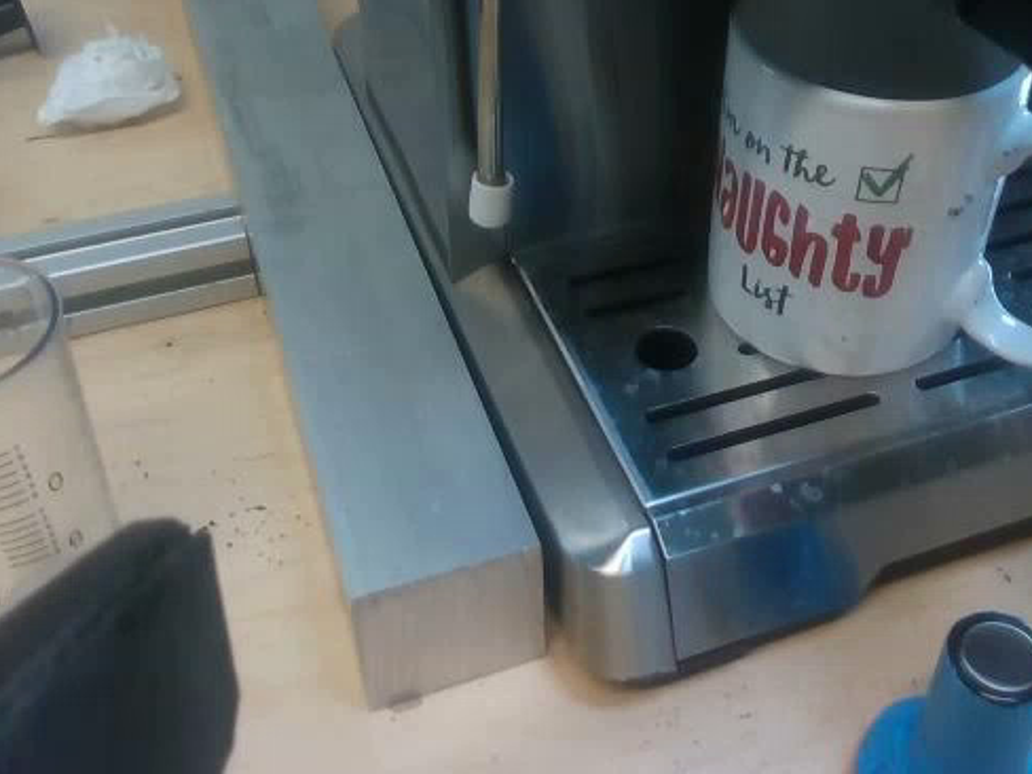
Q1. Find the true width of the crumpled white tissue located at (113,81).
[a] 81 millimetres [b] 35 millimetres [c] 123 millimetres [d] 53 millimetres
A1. d

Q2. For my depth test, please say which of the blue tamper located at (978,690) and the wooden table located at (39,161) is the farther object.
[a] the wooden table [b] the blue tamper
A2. a

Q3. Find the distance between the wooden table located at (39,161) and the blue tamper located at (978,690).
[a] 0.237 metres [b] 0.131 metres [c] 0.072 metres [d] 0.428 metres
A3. d

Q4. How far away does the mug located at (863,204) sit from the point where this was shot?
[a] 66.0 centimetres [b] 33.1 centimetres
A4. b

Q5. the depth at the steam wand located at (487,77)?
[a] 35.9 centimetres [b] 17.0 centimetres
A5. a

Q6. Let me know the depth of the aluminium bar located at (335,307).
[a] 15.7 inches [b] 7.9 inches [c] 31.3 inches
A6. a

